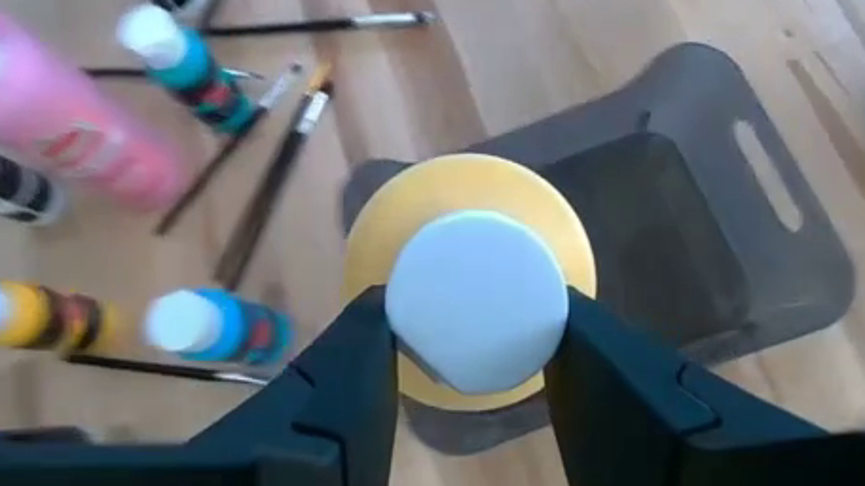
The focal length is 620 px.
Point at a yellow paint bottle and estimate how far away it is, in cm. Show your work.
Pixel: (21, 316)
Edge pixels: (18, 346), (25, 284)
Size in pixels = sqrt((25 - 18)**2 + (346 - 284)**2) = 62 px
Actual size ~ 3.2 cm
Depth = focal length * actual size / size in pixels = 620 * 3.2 / 62 = 32.0 cm
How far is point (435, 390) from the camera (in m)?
0.103
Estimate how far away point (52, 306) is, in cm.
32.4
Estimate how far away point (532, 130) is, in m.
0.316
